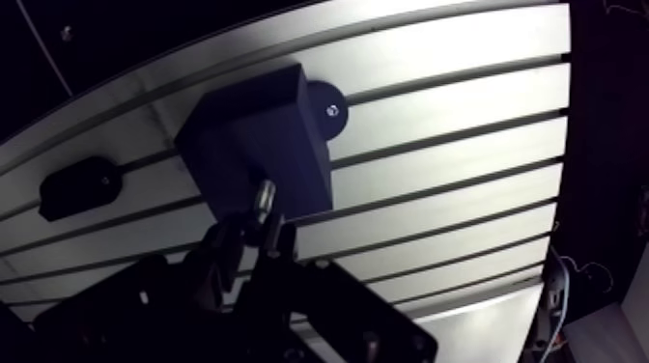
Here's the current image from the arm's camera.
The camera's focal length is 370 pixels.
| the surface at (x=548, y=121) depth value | 269 millimeters |
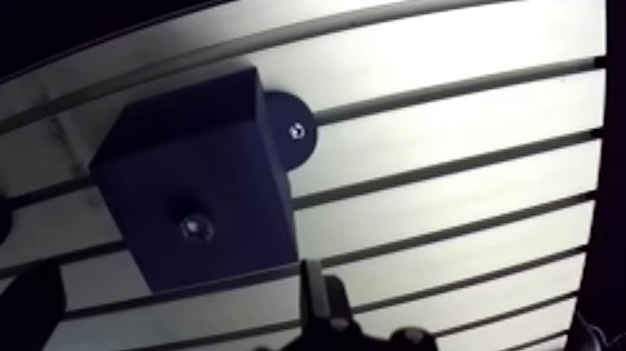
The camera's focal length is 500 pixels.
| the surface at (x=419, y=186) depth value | 298 millimeters |
